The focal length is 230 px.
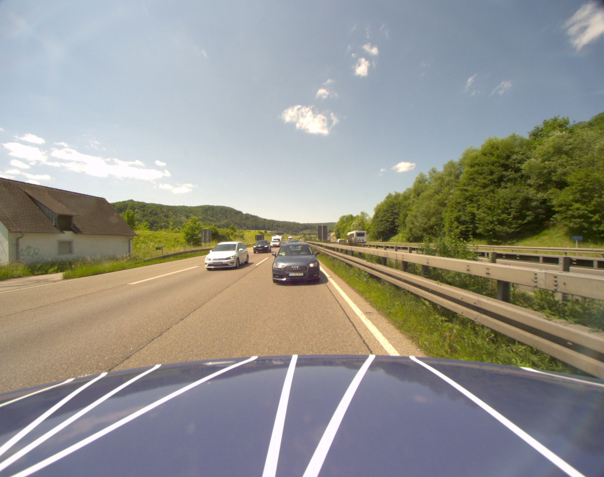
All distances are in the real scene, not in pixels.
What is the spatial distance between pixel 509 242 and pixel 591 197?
7230 mm

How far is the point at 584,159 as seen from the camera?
2077 cm

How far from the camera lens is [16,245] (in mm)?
15017

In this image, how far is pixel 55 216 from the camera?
56.8ft

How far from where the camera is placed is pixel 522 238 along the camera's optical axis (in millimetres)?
26079

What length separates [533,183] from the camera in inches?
989

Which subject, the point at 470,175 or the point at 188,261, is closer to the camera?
the point at 188,261

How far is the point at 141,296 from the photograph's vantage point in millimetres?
7212

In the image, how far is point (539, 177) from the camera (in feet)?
86.4

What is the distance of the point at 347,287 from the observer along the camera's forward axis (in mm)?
7527

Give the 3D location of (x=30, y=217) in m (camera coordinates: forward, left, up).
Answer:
(16.29, 20.14, 1.55)

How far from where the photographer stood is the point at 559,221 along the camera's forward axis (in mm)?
24045

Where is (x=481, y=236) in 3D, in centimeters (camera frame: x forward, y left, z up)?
(3218, -2453, 16)

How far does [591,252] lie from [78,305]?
26.7 meters

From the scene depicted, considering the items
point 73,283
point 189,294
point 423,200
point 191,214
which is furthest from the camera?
point 423,200

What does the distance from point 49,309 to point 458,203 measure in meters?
41.5

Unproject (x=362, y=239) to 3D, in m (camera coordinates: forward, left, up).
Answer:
(41.47, -10.82, -0.18)

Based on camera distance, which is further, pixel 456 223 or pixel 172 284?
pixel 456 223

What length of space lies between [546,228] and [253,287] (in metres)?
33.2

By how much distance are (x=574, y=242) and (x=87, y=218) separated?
4398cm

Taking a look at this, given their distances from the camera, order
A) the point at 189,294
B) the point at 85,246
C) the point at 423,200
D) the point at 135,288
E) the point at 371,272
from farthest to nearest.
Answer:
the point at 423,200, the point at 85,246, the point at 135,288, the point at 189,294, the point at 371,272

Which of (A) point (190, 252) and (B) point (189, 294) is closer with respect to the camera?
(B) point (189, 294)

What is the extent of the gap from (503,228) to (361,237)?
19.3m
